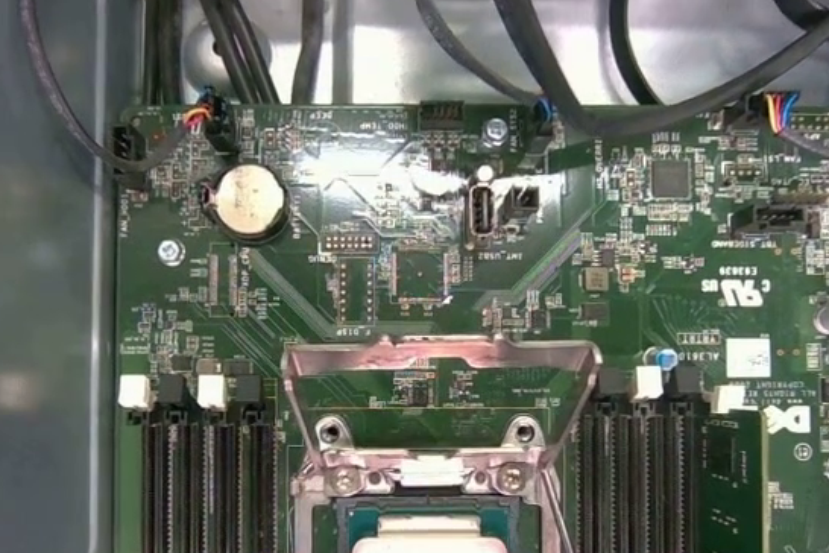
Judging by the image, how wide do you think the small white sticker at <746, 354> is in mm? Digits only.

13

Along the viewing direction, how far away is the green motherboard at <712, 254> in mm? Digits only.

178

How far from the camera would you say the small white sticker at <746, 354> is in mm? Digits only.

177

